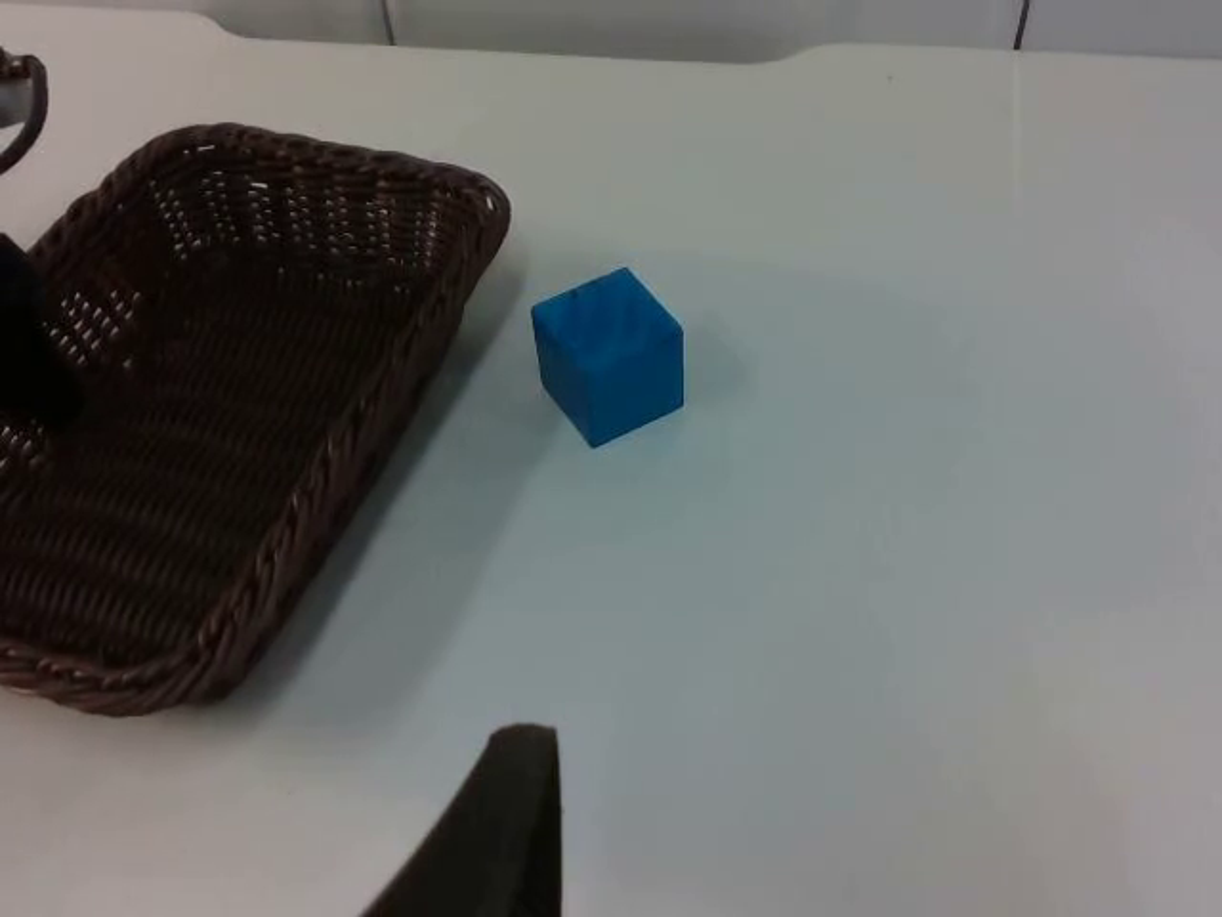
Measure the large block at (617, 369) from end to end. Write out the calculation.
Actual size ≈ 6.7 cm
Edges: (579, 285), (643, 424)
Size in the image = √((643 − 579)² + (424 − 285)²) = 153 px
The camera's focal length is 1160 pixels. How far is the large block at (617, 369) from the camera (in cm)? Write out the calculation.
Depth = focal length × actual size / size in the image = 1160 × 6.7 / 153 = 50.8 cm
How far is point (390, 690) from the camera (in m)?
0.438
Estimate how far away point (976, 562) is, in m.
0.462
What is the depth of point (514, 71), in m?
0.715
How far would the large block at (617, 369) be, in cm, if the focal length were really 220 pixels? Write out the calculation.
Depth = focal length × actual size / size in the image = 220 × 6.7 / 153 = 9.6 cm
